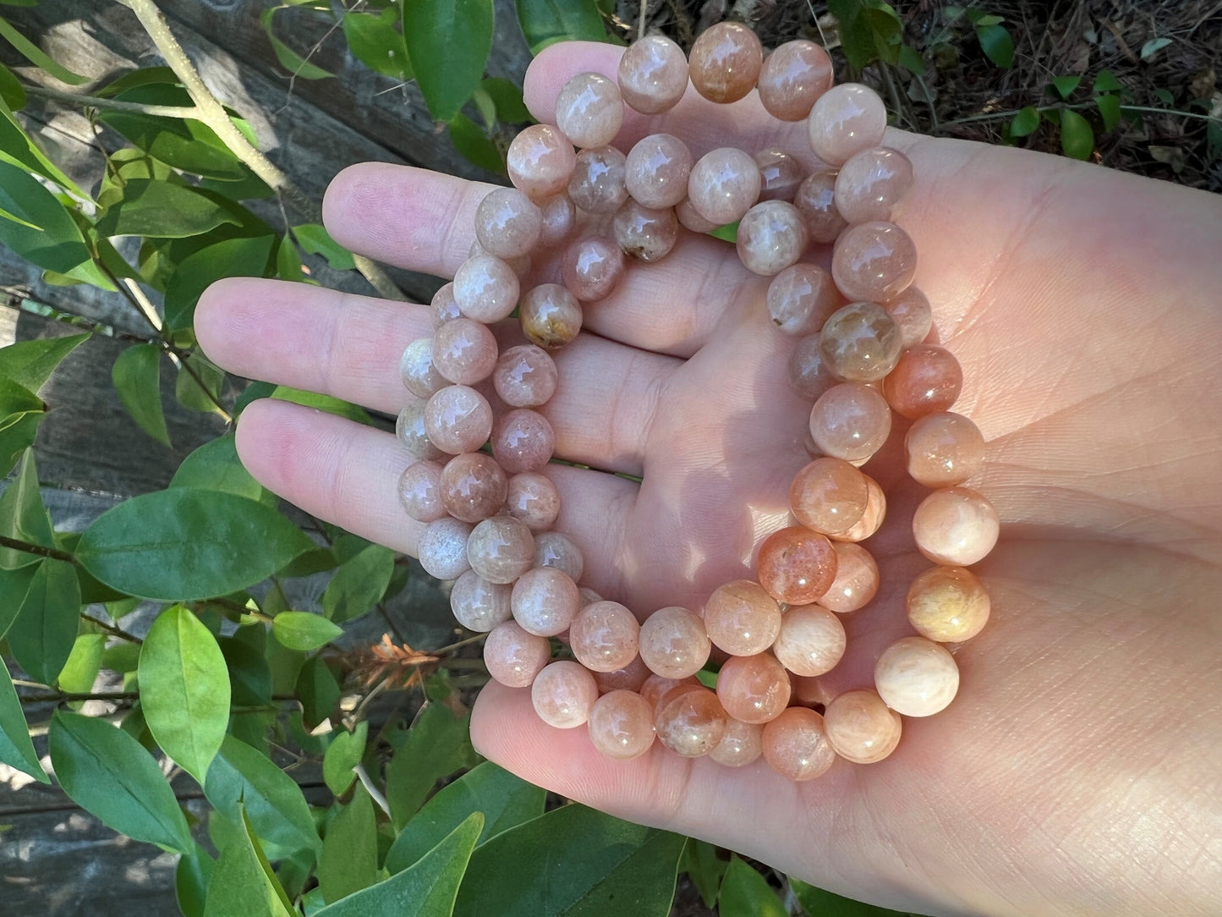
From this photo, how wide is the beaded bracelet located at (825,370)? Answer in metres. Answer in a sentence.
I'd say 0.068 meters.

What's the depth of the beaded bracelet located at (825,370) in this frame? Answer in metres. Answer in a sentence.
The depth is 0.146 meters.

